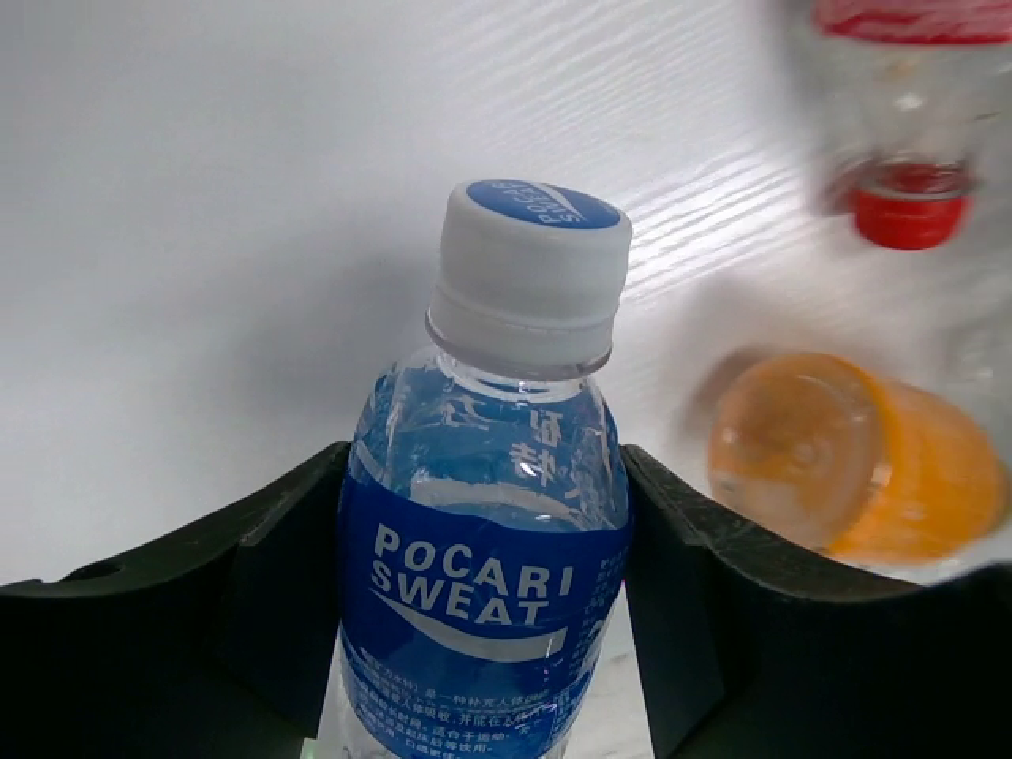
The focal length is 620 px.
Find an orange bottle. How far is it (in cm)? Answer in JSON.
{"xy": [851, 462], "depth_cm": 17.0}
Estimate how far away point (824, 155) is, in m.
0.19
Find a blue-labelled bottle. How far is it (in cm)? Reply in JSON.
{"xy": [486, 521], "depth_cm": 9.8}
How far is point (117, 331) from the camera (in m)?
0.20
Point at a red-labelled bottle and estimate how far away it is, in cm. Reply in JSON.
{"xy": [919, 62], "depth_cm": 15.3}
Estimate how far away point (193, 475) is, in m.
0.23
